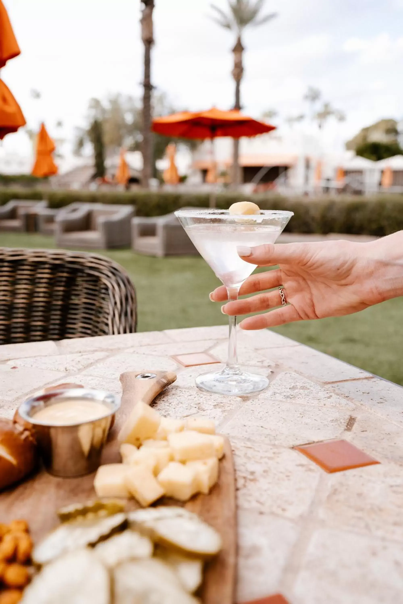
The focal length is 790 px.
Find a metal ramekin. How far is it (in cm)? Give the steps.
Location: (70, 437)
Endpoints: (69, 477), (71, 389)
Span in pixels = sqrt((71 - 69)^2 + (477 - 389)^2) = 88 px
Physical span: about 5.7 cm
Depth = focal length * physical span / span in pixels = 790 * 5.7 / 88 = 51.2 cm
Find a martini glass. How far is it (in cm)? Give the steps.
Location: (232, 276)
Endpoints: (227, 211), (231, 394)
Span in pixels = sqrt((231 - 227)^2 + (394 - 211)^2) = 183 px
Physical span: about 16.1 cm
Depth = focal length * physical span / span in pixels = 790 * 16.1 / 183 = 69.5 cm
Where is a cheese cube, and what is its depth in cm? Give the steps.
Location: (191, 446)
Endpoints: (169, 443), (214, 447)
Span in pixels = sqrt((214 - 169)^2 + (447 - 443)^2) = 45 px
Physical span: about 2.9 cm
Depth = focal length * physical span / span in pixels = 790 * 2.9 / 45 = 50.9 cm
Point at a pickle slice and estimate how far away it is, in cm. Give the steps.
Location: (77, 536)
Endpoints: (32, 554), (125, 517)
Span in pixels = sqrt((125 - 32)^2 + (554 - 517)^2) = 100 px
Physical span: about 5.5 cm
Depth = focal length * physical span / span in pixels = 790 * 5.5 / 100 = 43.5 cm
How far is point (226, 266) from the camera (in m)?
0.72
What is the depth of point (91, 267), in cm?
109.9
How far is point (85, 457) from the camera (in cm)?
51.0
